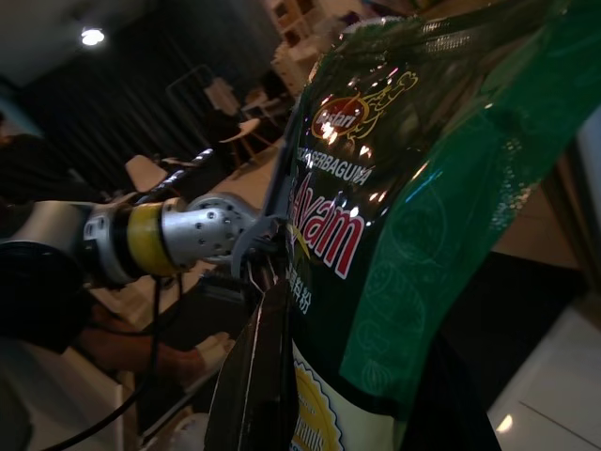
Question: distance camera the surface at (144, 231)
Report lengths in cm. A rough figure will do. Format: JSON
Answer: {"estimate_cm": 29}

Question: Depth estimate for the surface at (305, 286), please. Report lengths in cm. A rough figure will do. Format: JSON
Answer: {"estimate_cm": 7}

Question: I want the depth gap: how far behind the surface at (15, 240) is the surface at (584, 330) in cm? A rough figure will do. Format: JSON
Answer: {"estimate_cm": 56}

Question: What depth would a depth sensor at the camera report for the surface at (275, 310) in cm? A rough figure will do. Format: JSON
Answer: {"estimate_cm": 8}

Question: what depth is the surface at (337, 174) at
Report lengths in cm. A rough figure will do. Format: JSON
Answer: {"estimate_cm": 7}

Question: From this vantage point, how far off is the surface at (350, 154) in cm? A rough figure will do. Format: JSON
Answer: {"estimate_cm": 7}

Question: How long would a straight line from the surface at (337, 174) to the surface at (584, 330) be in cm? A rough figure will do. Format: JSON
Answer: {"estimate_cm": 97}

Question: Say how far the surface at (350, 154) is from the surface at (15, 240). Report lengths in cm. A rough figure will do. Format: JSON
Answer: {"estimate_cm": 25}

